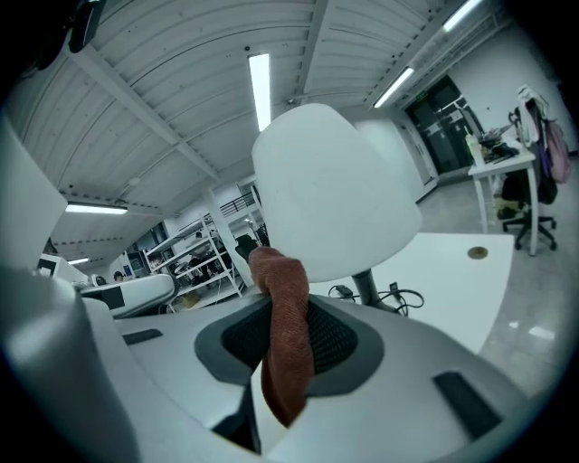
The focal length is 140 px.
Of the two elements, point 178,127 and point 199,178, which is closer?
point 178,127

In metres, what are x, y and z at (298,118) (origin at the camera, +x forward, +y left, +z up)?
(0.125, -0.008, 0.120)

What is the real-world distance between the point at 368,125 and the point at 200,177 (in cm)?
415.0

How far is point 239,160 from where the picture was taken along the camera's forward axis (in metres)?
3.054

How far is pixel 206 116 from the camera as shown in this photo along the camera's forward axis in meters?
1.460

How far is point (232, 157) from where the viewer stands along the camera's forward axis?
2.812 metres

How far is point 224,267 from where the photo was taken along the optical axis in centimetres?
262.3

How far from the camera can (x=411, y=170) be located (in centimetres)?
255.2

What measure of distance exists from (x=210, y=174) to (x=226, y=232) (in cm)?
138.5

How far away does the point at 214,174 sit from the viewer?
2812 mm

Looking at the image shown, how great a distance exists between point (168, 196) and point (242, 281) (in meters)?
2.849

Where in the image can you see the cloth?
(281,334)

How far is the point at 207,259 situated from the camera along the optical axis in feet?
9.268

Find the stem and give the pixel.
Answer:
[365,288]

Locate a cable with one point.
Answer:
(397,297)

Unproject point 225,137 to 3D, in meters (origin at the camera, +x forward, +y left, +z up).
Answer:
(2.096, 1.184, 1.683)

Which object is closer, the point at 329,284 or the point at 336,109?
the point at 329,284

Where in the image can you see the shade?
[336, 191]

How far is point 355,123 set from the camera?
242.0 cm

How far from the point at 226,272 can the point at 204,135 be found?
8.487ft

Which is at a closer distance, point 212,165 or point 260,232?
point 212,165
